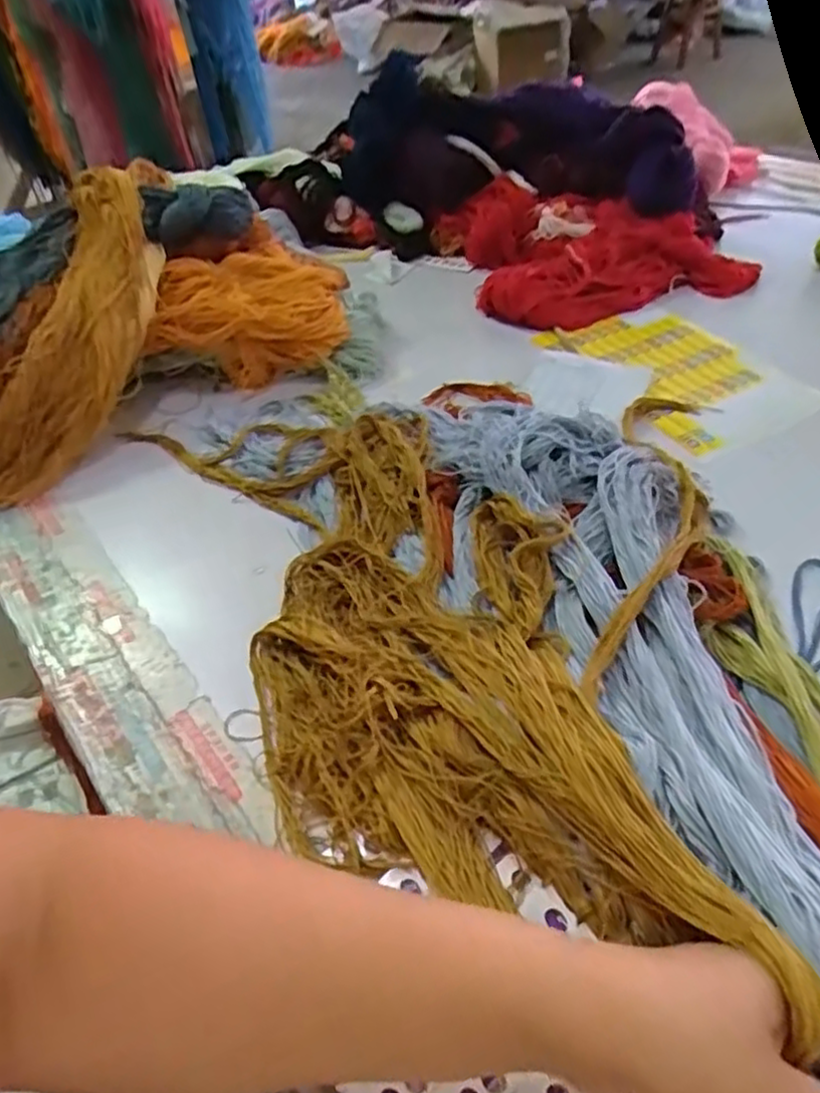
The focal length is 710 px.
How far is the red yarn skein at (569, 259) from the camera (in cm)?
86.1
